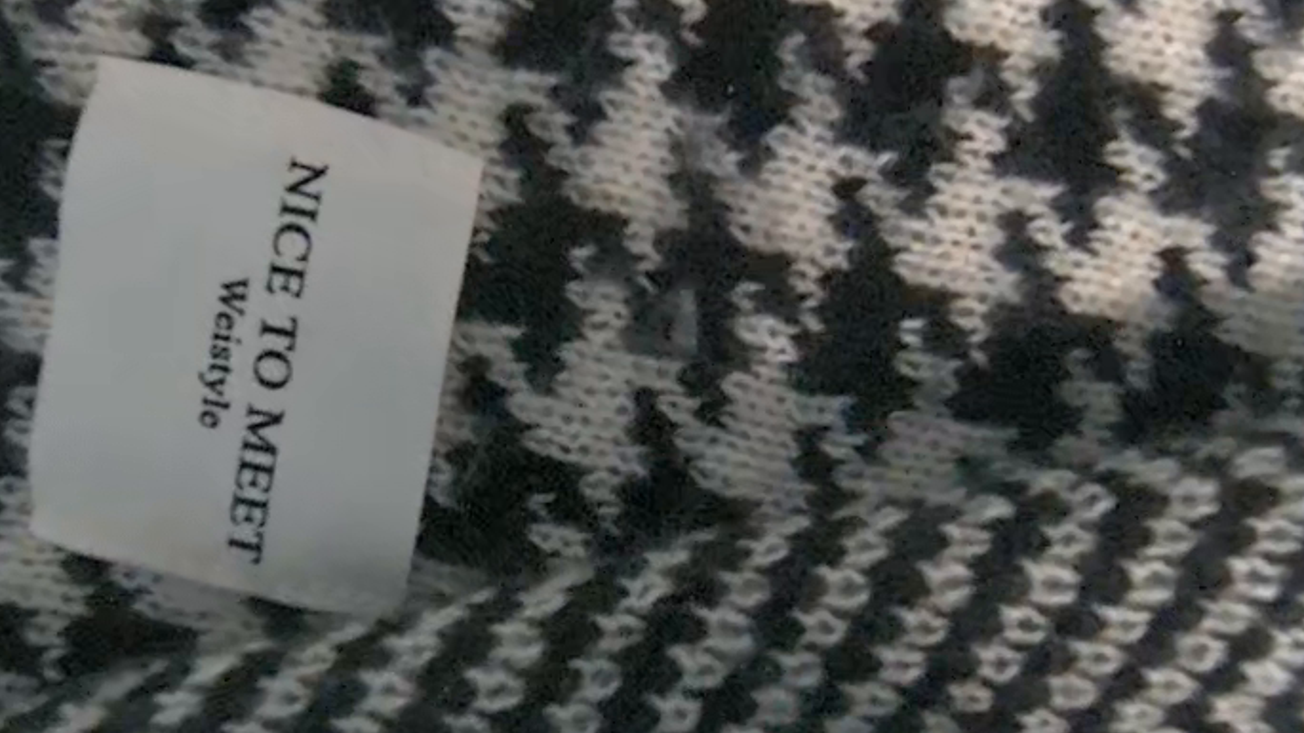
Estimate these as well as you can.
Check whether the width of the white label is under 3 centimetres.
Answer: No.
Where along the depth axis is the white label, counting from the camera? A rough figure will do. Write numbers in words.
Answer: Thirteen centimetres.
